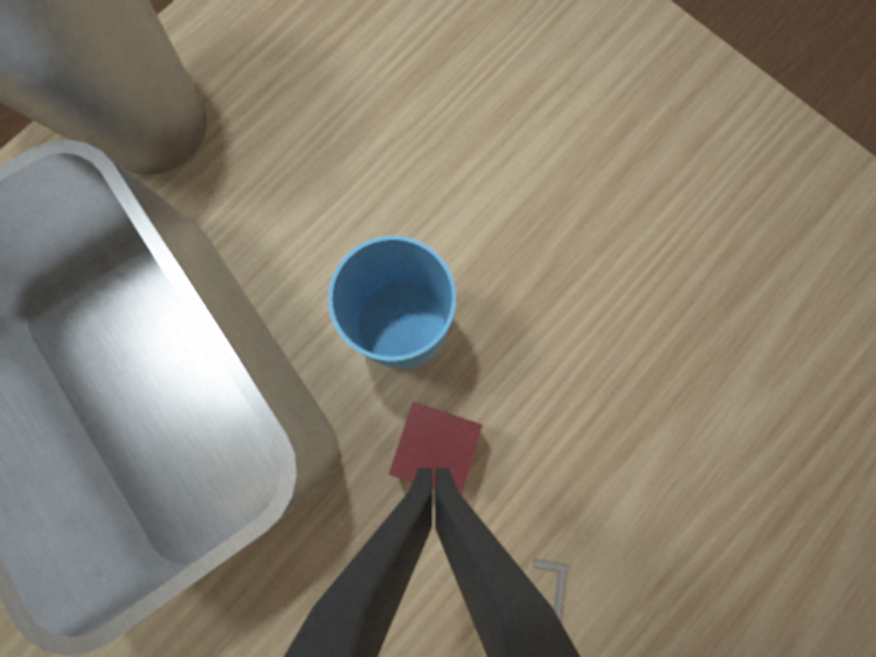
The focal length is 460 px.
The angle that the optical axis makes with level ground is 81 deg.
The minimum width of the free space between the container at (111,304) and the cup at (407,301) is 3.4 cm.
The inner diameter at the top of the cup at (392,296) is 4.7 cm.
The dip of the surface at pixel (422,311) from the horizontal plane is 0 deg.
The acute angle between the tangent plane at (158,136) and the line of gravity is 8 deg.
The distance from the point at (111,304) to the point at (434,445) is 18.3 cm.
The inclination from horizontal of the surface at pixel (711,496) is 0 deg.
